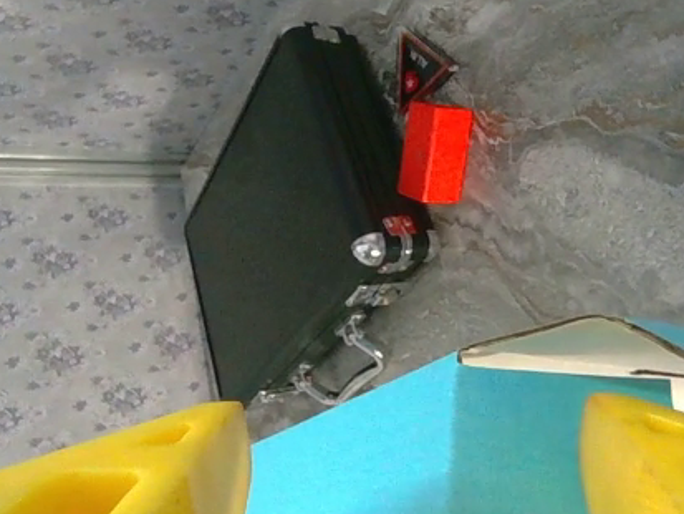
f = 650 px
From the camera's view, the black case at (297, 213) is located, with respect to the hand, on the left.
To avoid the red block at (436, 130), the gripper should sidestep left.
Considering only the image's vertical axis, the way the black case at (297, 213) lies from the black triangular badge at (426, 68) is down.
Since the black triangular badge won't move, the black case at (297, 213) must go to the right in the image to meet it.
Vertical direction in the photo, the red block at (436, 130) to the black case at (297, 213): down.
